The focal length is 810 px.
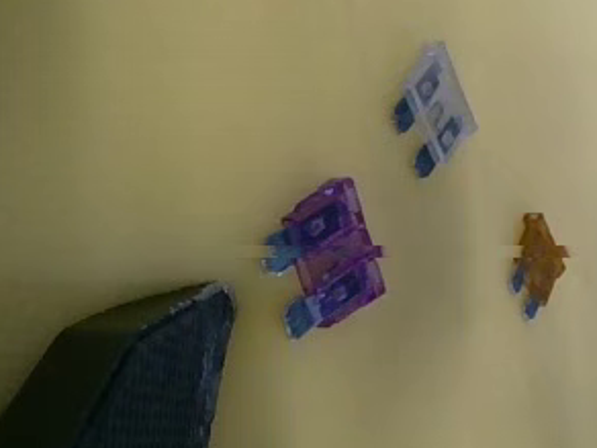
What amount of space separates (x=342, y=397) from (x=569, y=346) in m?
0.098

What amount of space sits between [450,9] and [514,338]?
0.070 m

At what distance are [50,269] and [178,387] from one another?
17 millimetres

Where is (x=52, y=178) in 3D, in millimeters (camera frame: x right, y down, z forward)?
(-24, -4, 83)

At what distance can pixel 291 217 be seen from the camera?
0.361ft

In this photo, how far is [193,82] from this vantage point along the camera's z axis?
9.9cm

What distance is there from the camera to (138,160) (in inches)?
3.61

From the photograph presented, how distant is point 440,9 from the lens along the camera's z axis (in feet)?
0.491

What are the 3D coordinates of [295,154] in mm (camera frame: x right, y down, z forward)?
(0, -10, 113)

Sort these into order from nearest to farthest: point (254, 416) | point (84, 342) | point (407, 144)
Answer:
point (84, 342), point (254, 416), point (407, 144)

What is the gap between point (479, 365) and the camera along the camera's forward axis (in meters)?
0.153

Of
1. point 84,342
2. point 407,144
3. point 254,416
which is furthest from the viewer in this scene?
point 407,144

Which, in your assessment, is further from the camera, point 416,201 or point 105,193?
point 416,201

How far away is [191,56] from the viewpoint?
0.099m

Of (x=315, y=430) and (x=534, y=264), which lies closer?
(x=315, y=430)

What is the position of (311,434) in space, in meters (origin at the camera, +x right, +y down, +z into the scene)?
(0.002, 0.029, 0.111)

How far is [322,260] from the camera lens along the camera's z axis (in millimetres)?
113

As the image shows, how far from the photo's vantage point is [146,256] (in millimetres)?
92

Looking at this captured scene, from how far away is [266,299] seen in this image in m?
0.106

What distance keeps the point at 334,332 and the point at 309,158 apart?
0.083 ft

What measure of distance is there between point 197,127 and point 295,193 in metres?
0.019

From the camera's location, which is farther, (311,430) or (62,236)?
(311,430)
